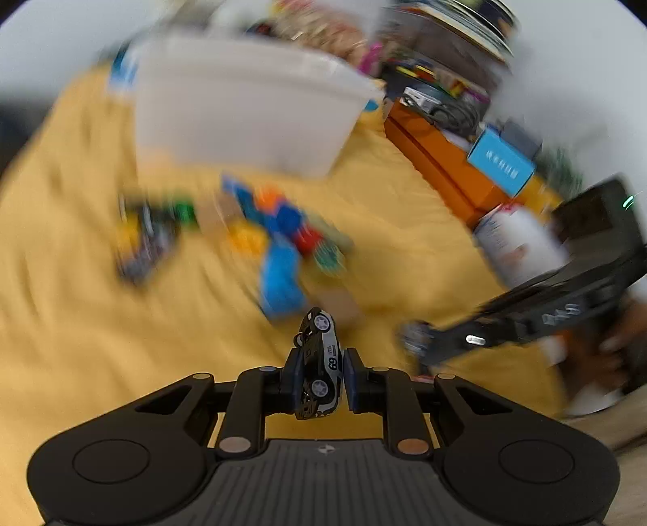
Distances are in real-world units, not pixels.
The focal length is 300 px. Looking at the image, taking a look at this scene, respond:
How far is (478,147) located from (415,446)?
45.9 centimetres

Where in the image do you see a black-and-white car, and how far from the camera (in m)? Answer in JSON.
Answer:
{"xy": [319, 364], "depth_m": 0.143}

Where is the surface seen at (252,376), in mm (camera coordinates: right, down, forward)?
(-25, 31, 101)

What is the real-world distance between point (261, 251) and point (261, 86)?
0.160 metres

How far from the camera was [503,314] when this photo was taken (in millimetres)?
159

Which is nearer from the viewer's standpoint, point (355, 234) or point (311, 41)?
point (355, 234)

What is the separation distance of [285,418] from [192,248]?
15.5cm

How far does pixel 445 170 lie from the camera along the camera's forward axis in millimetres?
460

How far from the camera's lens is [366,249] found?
0.315 m

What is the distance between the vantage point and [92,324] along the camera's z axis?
0.155 meters

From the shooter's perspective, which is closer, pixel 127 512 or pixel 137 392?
pixel 127 512

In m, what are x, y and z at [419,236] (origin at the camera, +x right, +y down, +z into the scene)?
(0.118, -0.063, 0.353)

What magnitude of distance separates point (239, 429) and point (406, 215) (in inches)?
14.75

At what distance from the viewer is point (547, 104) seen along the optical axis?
0.454 meters

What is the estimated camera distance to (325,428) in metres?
0.186

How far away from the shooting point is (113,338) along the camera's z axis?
0.158 m

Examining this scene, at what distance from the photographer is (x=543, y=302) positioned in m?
0.141

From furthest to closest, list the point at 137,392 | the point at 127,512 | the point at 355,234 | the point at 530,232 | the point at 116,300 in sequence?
the point at 530,232 > the point at 355,234 > the point at 116,300 > the point at 137,392 > the point at 127,512
